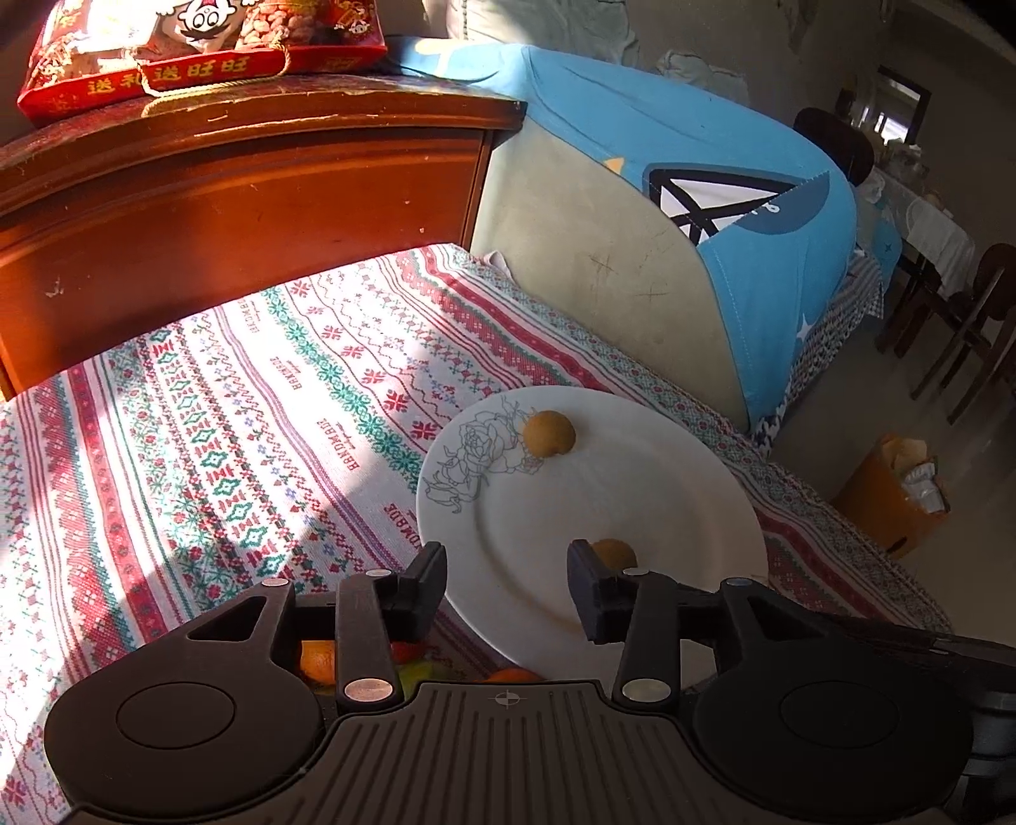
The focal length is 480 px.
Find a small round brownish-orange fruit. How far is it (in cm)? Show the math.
Position in the image: (548, 433)
Endpoints: (523, 439), (573, 428)
Span in pixels = √((573 - 523)² + (439 - 428)²) = 51 px
Physical span ≈ 3.0 cm
Distance = focal length × physical span / span in pixels = 480 × 3.0 / 51 = 28.2 cm
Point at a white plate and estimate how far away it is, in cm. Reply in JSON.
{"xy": [636, 480], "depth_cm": 28.1}
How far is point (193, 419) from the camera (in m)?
0.230
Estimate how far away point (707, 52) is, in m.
0.824
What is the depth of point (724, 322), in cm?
30.7
